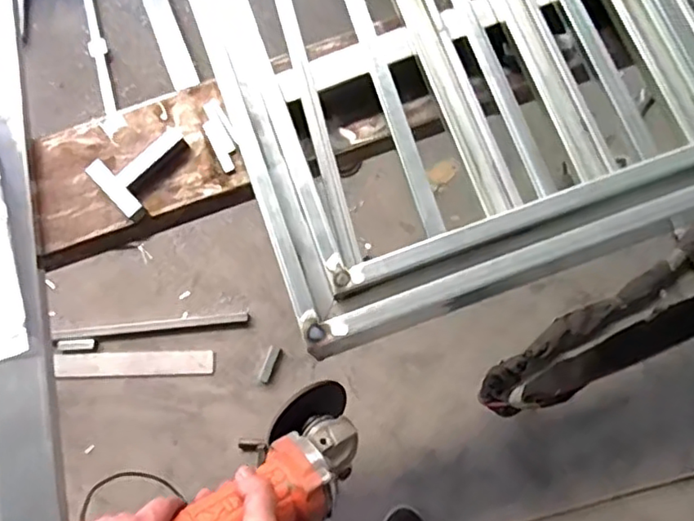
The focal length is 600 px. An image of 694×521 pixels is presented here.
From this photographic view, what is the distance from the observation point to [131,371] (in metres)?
1.275

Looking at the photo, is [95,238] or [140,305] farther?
[140,305]

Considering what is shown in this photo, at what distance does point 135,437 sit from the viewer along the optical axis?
1244 millimetres

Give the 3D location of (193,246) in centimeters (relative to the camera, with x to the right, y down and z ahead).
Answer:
(-34.6, -3.2, 135.7)

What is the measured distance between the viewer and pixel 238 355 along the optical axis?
4.227 feet

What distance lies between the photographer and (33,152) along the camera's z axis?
0.699 m

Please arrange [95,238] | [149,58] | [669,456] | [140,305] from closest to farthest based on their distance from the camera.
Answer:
[95,238] → [669,456] → [140,305] → [149,58]

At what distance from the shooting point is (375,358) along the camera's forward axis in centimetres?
129.9

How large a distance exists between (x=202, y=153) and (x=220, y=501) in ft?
1.250

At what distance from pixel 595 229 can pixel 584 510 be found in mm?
875

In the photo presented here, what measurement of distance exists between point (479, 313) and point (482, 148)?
720 mm

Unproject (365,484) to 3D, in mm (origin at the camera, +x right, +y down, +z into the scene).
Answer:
(37, 453, 1214)

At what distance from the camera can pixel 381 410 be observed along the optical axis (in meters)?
1.261

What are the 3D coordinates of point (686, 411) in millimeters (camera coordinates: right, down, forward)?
(687, 305, 1216)

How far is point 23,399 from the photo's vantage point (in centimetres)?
62.5

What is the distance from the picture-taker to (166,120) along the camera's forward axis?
0.706 meters

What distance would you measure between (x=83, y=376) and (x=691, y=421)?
1.255 meters

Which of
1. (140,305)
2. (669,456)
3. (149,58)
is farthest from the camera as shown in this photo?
(149,58)

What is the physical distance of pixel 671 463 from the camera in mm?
1186

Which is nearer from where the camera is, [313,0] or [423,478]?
[423,478]

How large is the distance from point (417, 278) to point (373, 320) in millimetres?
61

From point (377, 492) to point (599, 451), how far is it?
1.505 feet

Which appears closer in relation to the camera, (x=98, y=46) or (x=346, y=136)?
(x=346, y=136)
